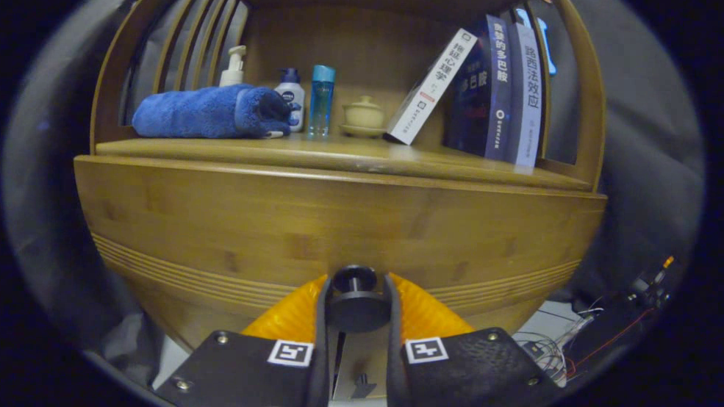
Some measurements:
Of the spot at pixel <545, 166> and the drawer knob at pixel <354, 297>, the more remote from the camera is the spot at pixel <545, 166>.
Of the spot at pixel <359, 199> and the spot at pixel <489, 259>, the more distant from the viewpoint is the spot at pixel <489, 259>.
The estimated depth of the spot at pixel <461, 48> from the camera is 0.286 metres.
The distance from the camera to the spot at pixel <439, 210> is 0.150 metres.
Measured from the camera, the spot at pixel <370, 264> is 0.158 metres away.
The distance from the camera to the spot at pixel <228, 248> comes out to 0.149 metres.
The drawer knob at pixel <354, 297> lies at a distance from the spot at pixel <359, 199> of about 0.065 metres.
